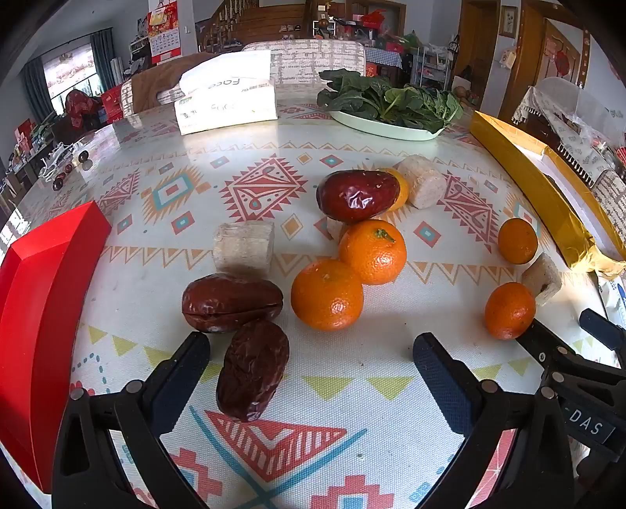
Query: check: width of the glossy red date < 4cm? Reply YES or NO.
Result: YES.
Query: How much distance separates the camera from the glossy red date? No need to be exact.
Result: Roughly 12cm.
